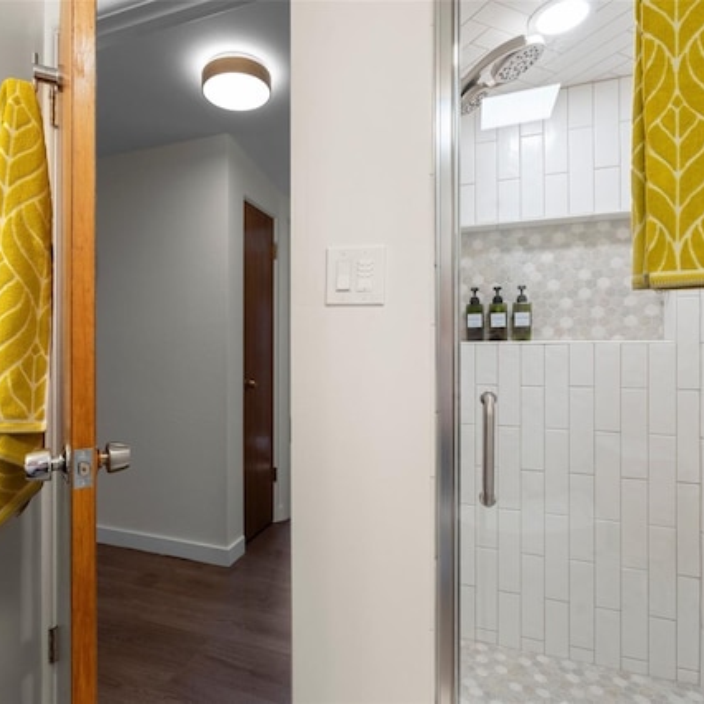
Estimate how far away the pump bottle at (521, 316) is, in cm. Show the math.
Edges: (521, 284), (521, 341)
Physical size ~ 17.1 cm
Size in the image = 341 - 284 = 57 px
Focal length ~ 470 px
Distance from the camera = focal length * physical size / size in the image = 470 * 17.1 / 57 = 141.0 cm
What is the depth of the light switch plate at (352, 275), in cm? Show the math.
Edges: (325, 275), (385, 275)
Physical size ~ 12.0 cm
Size in the image = 385 - 325 = 60 px
Distance from the camera = focal length * physical size / size in the image = 470 * 12.0 / 60 = 94.0 cm
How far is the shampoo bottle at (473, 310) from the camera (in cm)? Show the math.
Edges: (474, 286), (474, 341)
Physical size ~ 14.0 cm
Size in the image = 341 - 286 = 55 px
Distance from the camera = focal length * physical size / size in the image = 470 * 14.0 / 55 = 119.6 cm
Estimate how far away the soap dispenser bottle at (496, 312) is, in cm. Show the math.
Edges: (498, 285), (498, 340)
Physical size ~ 15.8 cm
Size in the image = 340 - 285 = 55 px
Distance from the camera = focal length * physical size / size in the image = 470 * 15.8 / 55 = 135.0 cm
